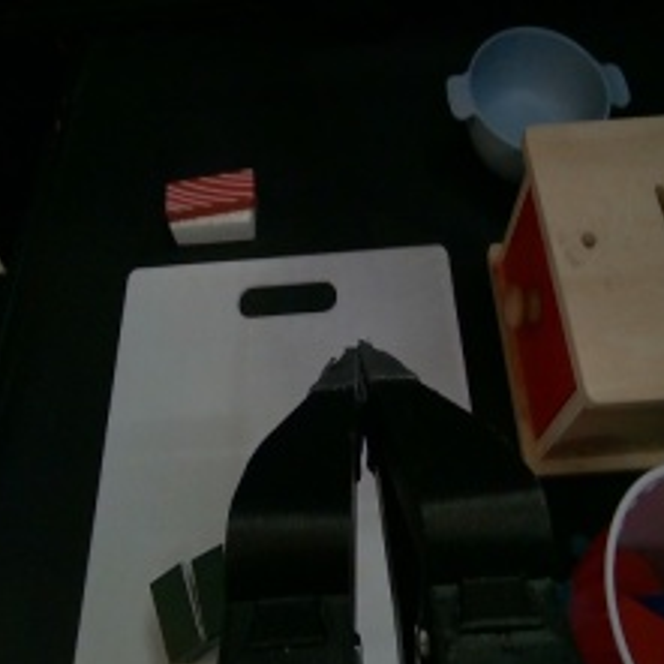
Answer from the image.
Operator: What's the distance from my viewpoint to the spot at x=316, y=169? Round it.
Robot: ~45 cm
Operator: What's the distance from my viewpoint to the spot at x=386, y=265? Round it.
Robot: ~40 cm
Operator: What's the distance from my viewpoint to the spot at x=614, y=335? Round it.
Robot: ~25 cm
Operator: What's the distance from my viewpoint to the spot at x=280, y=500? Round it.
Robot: ~8 cm
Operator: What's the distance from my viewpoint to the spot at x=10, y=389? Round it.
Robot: ~37 cm
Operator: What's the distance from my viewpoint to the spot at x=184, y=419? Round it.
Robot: ~36 cm
